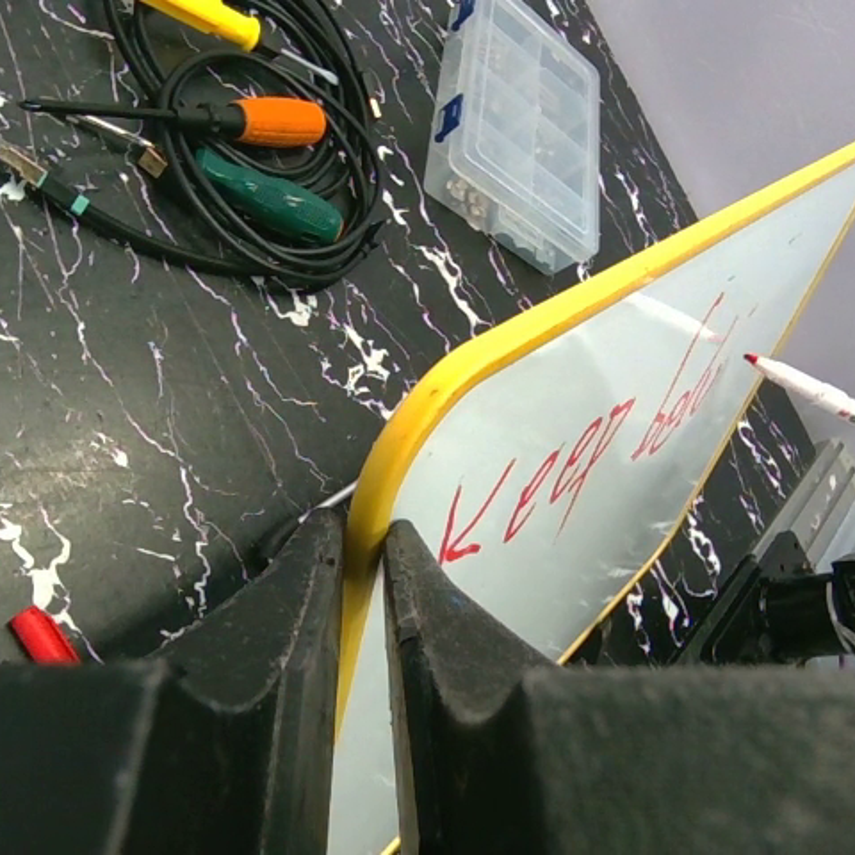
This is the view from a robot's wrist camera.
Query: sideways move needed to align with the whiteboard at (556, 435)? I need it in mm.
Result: Estimate: 48 mm to the right.
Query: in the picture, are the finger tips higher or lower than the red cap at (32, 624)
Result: In the picture, the finger tips appear higher than the red cap at (32, 624).
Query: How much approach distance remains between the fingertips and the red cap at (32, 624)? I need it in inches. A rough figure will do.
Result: Something like 2 in.
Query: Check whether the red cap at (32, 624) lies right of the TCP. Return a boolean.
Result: False
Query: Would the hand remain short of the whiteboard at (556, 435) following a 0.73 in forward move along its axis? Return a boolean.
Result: True
